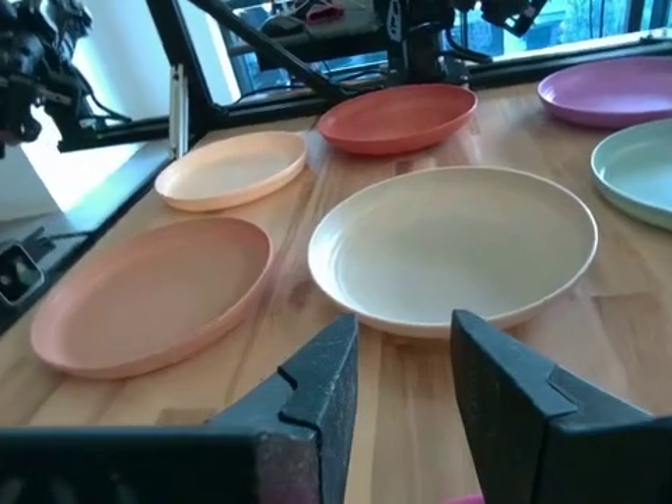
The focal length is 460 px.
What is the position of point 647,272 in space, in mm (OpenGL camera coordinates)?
(206, -13, -286)

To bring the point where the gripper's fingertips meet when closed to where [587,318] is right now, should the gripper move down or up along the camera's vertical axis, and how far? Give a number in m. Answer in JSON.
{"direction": "down", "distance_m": 0.022}

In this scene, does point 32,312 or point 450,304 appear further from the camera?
point 32,312

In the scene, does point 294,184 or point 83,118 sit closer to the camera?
point 294,184

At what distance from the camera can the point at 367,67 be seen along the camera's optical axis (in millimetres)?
790

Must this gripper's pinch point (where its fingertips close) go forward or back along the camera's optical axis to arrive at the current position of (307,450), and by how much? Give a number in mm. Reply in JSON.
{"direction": "back", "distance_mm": 58}

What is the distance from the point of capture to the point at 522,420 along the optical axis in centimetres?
6.5

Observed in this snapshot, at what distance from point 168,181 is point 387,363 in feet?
1.320

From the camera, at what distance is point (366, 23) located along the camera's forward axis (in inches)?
40.06

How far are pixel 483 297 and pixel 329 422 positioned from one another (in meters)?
0.257

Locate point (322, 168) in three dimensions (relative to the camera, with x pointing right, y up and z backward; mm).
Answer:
(-15, 98, -535)

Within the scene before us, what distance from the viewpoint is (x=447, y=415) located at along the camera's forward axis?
23.4 centimetres

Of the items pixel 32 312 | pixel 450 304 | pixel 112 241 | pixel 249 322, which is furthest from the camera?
pixel 112 241

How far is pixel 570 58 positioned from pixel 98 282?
68.3 cm

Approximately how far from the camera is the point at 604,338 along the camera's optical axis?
0.825 ft

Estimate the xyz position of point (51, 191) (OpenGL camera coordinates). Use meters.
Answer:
(-1.833, 0.393, -3.010)

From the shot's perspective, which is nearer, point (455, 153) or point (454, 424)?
point (454, 424)

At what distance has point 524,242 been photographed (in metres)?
0.340

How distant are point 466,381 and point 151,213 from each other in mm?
503

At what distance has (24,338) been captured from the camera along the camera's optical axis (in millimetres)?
374

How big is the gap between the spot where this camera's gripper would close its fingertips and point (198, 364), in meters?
0.232

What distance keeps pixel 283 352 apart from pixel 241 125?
0.539 metres

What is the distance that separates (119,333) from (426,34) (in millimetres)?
541

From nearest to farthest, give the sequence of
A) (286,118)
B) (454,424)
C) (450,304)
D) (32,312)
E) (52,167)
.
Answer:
(454,424) → (450,304) → (32,312) → (286,118) → (52,167)

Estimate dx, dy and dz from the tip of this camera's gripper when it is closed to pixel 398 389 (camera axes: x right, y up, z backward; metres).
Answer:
(0.019, -0.059, -0.146)

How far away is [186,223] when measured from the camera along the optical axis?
0.445 meters

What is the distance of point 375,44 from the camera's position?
1.023 metres
